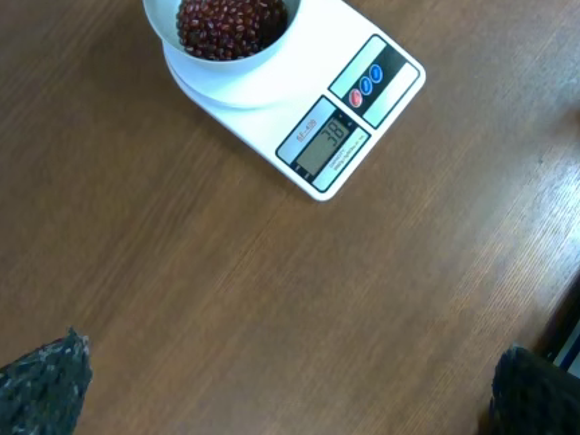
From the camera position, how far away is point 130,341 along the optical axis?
379mm

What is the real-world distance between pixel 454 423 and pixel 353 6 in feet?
1.266

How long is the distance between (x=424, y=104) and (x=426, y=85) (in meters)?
0.018

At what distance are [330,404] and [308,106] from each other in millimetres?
255

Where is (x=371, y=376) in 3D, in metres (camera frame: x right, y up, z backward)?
(0.069, -0.136, -0.372)

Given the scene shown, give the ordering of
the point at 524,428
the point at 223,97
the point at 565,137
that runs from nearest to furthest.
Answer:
1. the point at 524,428
2. the point at 223,97
3. the point at 565,137

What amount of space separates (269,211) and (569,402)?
32.5cm

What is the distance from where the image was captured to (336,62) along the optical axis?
37.9 cm

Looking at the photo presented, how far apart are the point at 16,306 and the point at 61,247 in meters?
0.063

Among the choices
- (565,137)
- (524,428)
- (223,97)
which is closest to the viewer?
(524,428)

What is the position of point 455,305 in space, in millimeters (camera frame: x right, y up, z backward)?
(144, -76, -377)

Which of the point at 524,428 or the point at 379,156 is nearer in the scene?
the point at 524,428

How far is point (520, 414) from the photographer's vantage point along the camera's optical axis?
88 mm

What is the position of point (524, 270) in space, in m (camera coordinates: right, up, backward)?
(0.207, -0.047, -0.379)

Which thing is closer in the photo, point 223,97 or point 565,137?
point 223,97

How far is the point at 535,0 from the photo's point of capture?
1.334 feet

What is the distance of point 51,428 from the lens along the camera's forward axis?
0.275 ft

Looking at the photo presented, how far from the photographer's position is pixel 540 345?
37.2 centimetres

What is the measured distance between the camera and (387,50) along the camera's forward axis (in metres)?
0.383

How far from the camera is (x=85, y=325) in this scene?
0.381 metres

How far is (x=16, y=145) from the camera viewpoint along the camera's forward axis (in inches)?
15.80

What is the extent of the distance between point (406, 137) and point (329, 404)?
24.4 cm

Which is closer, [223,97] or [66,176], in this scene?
[223,97]
